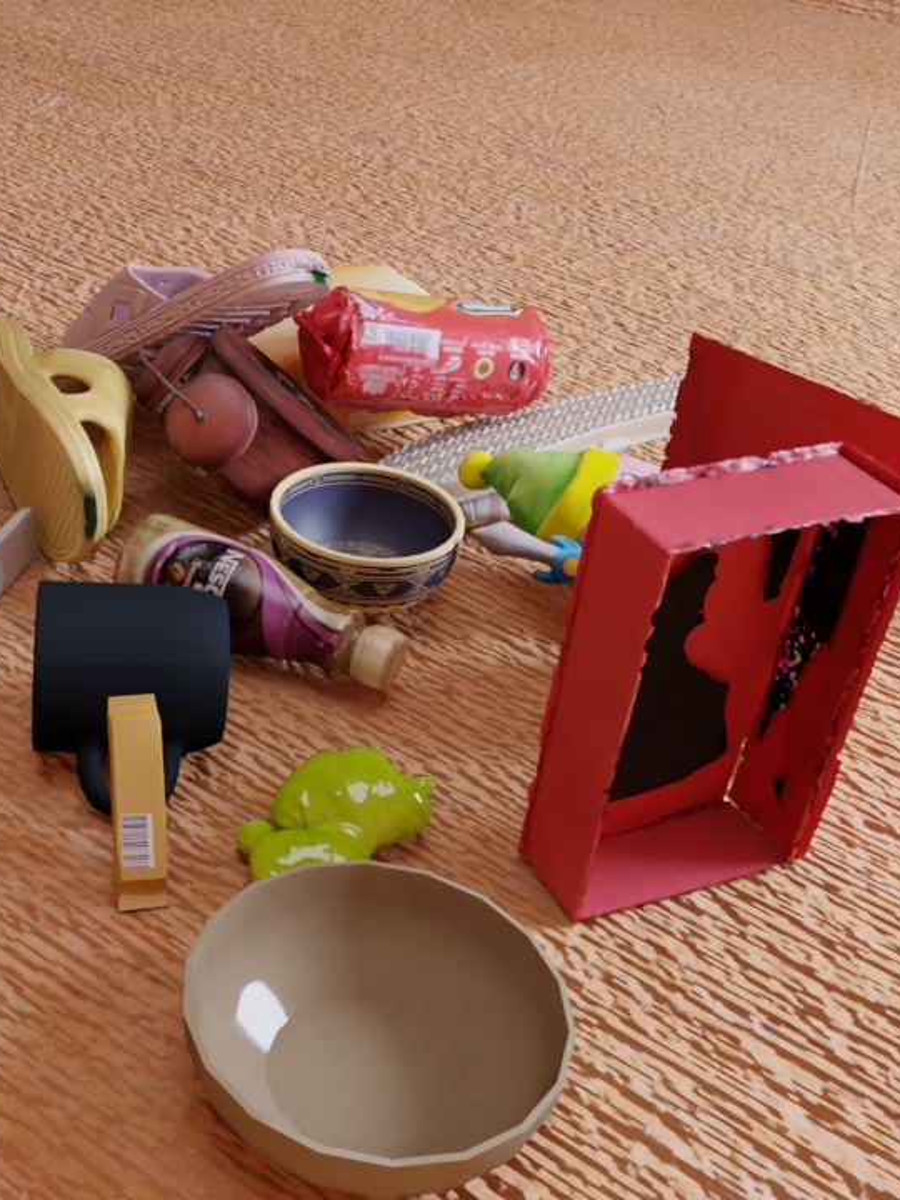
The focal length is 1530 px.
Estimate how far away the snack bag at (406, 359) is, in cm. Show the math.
Edges: (297, 341), (549, 367)
Real size ≈ 16.9 cm
Apparent size = sqrt((549 - 297)^2 + (367 - 341)^2) = 253 px
Distance = focal length * real size / apparent size = 1530 * 16.9 / 253 = 102.2 cm
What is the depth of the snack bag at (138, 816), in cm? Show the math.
Edges: (134, 694), (142, 909)
Real size ≈ 9.9 cm
Apparent size = sqrt((142 - 134)^2 + (909 - 694)^2) = 215 px
Distance = focal length * real size / apparent size = 1530 * 9.9 / 215 = 70.5 cm
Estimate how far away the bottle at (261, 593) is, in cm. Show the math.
Edges: (131, 533), (391, 685)
Real size ≈ 16.6 cm
Apparent size = sqrt((391 - 131)^2 + (685 - 533)^2) = 301 px
Distance = focal length * real size / apparent size = 1530 * 16.6 / 301 = 84.4 cm
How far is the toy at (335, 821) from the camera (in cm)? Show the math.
Edges: (237, 832), (433, 794)
Real size ≈ 9.4 cm
Apparent size = sqrt((433 - 237)^2 + (832 - 794)^2) = 200 px
Distance = focal length * real size / apparent size = 1530 * 9.4 / 200 = 71.9 cm
